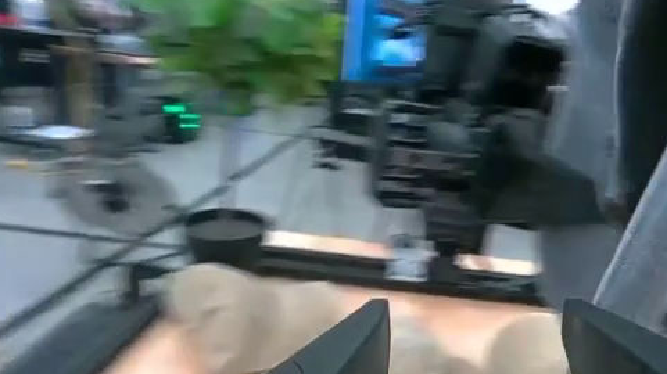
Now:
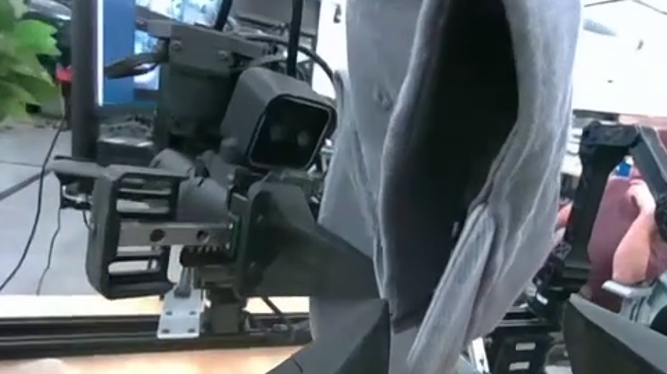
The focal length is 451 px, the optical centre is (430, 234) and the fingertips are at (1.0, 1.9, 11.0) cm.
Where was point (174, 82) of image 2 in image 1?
[432, 42]
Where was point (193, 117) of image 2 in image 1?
[443, 72]
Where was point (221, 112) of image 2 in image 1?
[464, 65]
